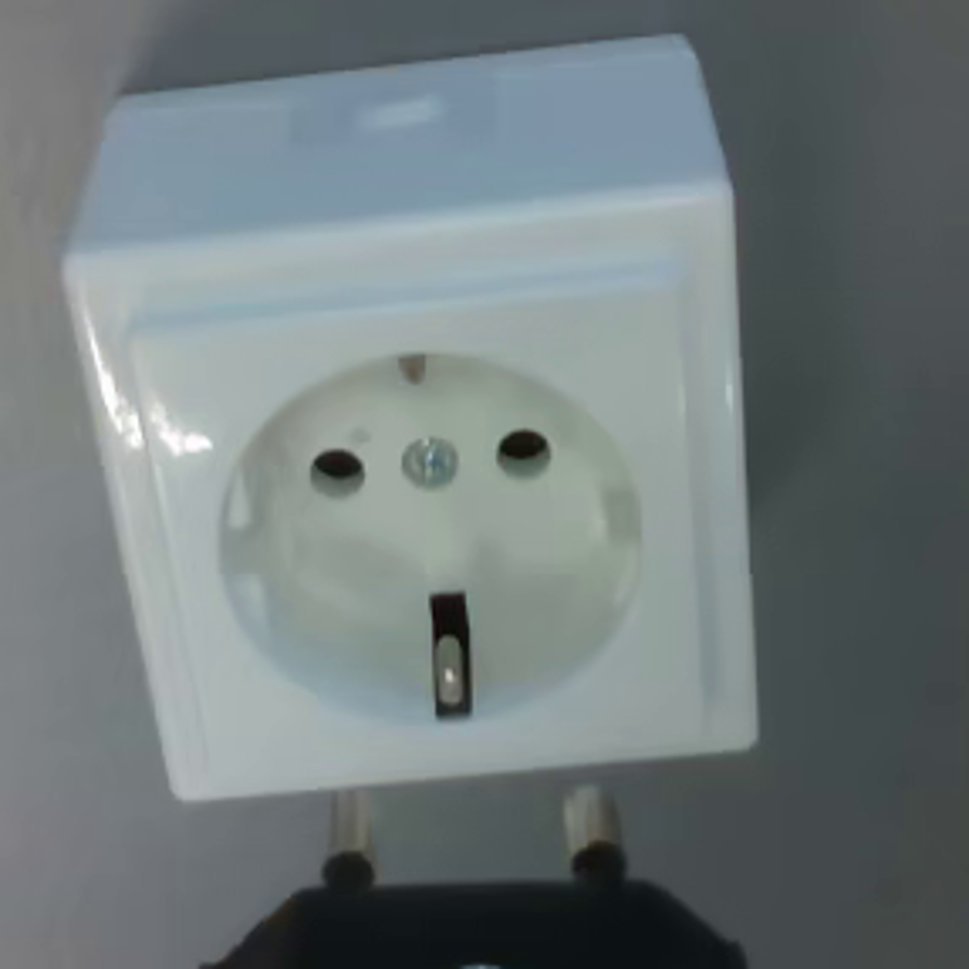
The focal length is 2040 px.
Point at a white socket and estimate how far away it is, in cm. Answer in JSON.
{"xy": [413, 366], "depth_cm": 18.5}
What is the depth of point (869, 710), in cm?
25.7
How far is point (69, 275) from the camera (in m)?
0.18
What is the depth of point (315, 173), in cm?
18.8
